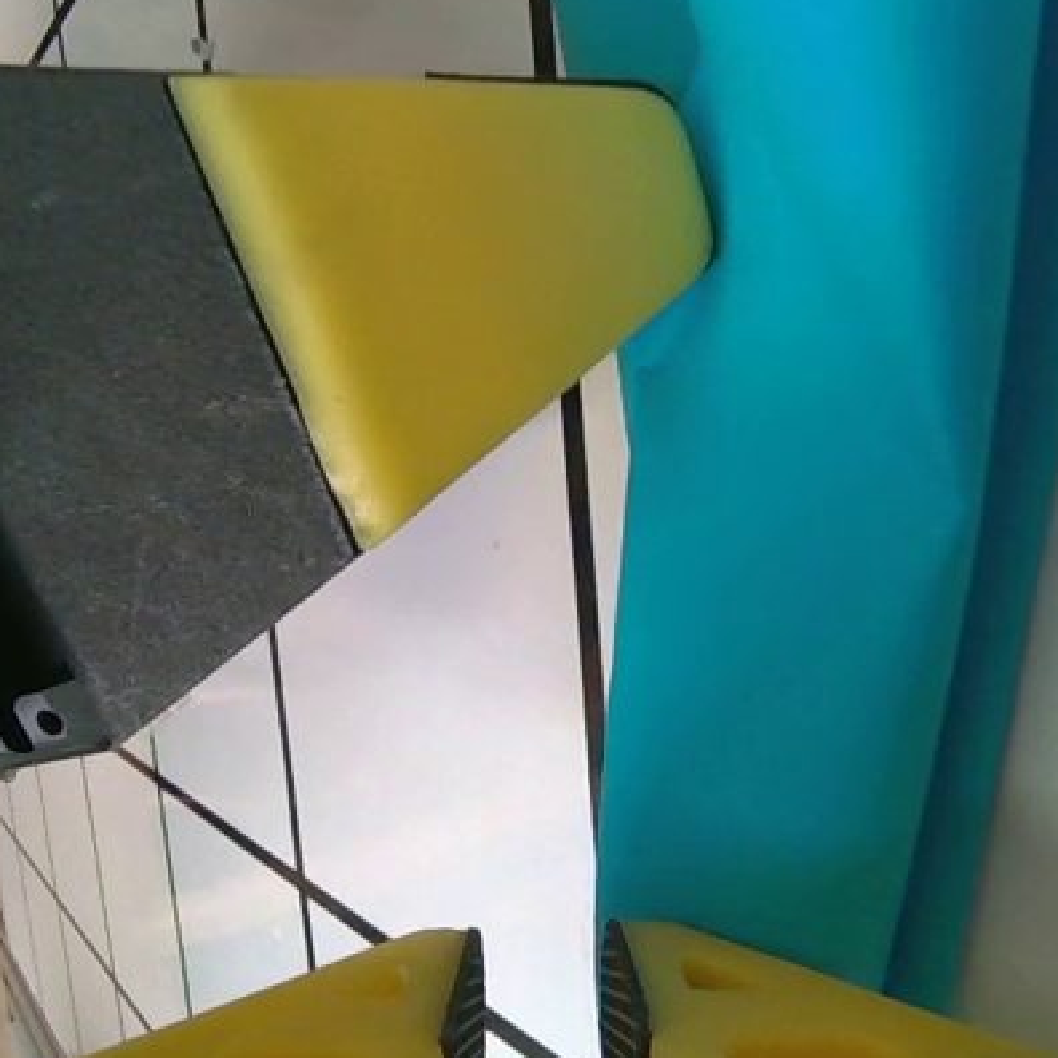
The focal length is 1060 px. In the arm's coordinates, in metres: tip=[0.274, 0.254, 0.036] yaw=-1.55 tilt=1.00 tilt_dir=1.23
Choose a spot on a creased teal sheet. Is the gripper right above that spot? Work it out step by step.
Creased teal sheet: at (848, 404)
Going straight down, the gripper lands at: (697, 922)
Offset right in the picture ≈ 0.016 m
Offset up in the picture ≈ 0.050 m
Picture right, in the arm's axes = (cos(yaw), sin(yaw)) = (cos(-1.55), sin(-1.55)) = (0.021, -1.000)
Picture up, in the arm's axes = (-sin(yaw), cos(yaw)) = (1.000, 0.021)
Move = offset right × picture right + offset up × picture up = 0.016 × (0.021, -1.000) + 0.050 × (1.000, 0.021) = (0.050, -0.015) m
Goal = tip + move = (0.274, 0.254) + (0.050, -0.015) = (0.324, 0.239) m
Length of the move = √(0.050² + (-0.015)²) = 0.052 m
Lined up (within 0.02 m)? 0.052 ≥ 0.02, so no
